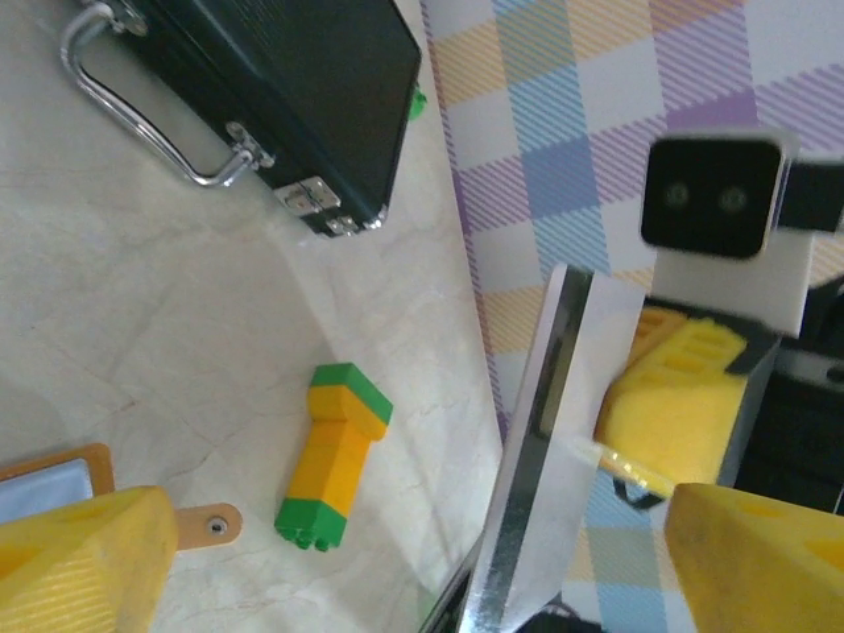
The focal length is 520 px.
(1) What move in the plane normal to the approach direction makes the tool tip face the black case @ (264, 79) head-on (cm)? Tell me briefly.
Solution: Slide 8.3 cm to the left and 6.6 cm up.
(2) The card holder @ (50, 478) left of the gripper? (yes/no)
Solution: Yes
(3) Would the hand remain short of the card holder @ (50, 478) following a 24 cm forward move along its axis? (yes/no)
Solution: No
(4) Would the gripper still be short of the black case @ (264, 79) after advancing 10 cm in the direction it points? (yes/no)
Solution: Yes
